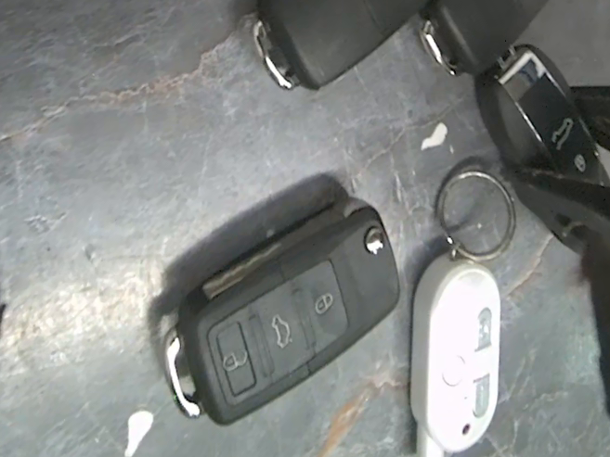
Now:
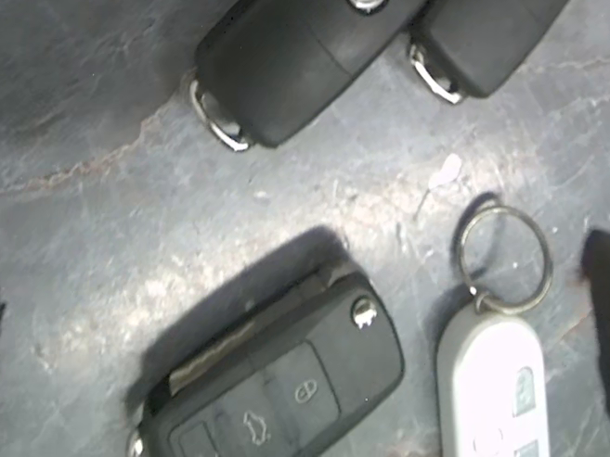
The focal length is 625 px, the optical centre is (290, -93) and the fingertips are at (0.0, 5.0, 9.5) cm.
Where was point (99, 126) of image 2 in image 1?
[167, 53]
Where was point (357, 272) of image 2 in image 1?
[369, 206]
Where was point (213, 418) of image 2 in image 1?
[246, 319]
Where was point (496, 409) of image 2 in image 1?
[462, 344]
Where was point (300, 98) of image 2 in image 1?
[342, 49]
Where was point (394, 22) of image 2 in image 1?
out of view
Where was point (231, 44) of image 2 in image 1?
out of view
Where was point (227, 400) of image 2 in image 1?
[259, 305]
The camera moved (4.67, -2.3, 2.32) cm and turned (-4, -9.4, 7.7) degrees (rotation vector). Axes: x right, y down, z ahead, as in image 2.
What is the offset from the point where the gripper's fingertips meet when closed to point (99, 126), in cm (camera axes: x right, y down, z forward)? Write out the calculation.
In image 1: (167, 53)
Lens distortion: small
With the camera's turn undone = (167, 53) rotated by (4, 9.4, -7.7) degrees = (289, 14)
Disparity in x = 289 - 99 = 190 px
Pixels from centre = 289 - 290 = -1 px
Depth = (focal length · move right - pixels from centre · move ahead) / disparity = (625 · 4.67 - (-1) · 2.32) / 190 = (2918.75 - (-2.32)) / 190 = 2921.07 / 190 = 15.4 cm
Right of the camera ≈ -4.7 cm
Down from the camera ≈ 5.1 cm
Offset = (right, down, depth) - fingertips = (-4.7, 5.1, 15.4) - (0.0, 5.0, 9.5) = (-4.7, 0.1, 5.9) cm
If I closed now, would that point be between the fingertips? no
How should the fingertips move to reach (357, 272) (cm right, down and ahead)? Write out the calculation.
In image 1: (369, 206)
Lens distortion: small
With the camera's turn undone = (369, 206) rotated by (4, 9.4, -7.7) degrees = (510, 145)
Disparity in x = 510 - 357 = 153 px
Pixels from centre = 510 - 290 = 220 px
Depth = (focal length · move right - pixels from centre · move ahead) / disparity = (625 · 4.67 - 220 · 2.32) / 153 = (2918.75 - 510.4) / 153 = 2408.35 / 153 = 15.7 cm
Right of the camera ≈ 1.7 cm
Down from the camera ≈ 8.5 cm
Offset = (right, down, depth) - fingertips = (1.7, 8.5, 15.7) - (0.0, 5.0, 9.5) = (1.7, 3.5, 6.2) cm
If I closed now, would that point be between the fingertips? no
